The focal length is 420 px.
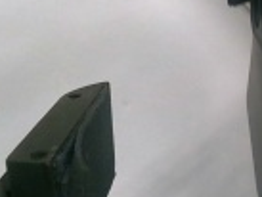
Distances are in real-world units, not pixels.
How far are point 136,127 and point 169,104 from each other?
0.03 meters

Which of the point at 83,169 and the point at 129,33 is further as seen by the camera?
the point at 129,33

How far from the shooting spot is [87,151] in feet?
0.29

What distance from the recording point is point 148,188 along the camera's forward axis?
0.943ft

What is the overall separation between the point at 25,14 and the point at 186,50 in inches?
5.04

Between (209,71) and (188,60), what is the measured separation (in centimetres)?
2.0

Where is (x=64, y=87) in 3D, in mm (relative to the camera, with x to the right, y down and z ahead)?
(-46, -8, 306)

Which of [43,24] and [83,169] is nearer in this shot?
[83,169]

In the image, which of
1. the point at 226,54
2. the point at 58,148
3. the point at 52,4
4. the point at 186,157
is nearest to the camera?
the point at 58,148

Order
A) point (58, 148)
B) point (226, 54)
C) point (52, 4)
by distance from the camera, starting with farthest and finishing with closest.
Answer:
point (226, 54)
point (52, 4)
point (58, 148)

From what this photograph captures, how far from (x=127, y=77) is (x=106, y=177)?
0.728 ft

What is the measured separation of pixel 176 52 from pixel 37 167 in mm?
285

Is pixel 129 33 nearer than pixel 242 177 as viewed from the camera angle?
No

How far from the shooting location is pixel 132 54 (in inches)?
13.15

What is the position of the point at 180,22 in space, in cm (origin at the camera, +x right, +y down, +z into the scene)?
(4.4, -6.7, 36.3)

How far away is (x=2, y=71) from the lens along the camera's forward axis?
0.979 ft

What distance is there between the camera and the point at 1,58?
0.30 metres

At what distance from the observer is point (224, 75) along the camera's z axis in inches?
13.76

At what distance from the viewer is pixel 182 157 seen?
30.4 cm

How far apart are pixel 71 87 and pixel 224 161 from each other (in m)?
0.13

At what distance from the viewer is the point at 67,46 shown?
0.32m

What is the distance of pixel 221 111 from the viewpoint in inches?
13.06

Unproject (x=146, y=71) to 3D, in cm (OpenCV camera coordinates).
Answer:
(1.3, -2.1, 33.0)
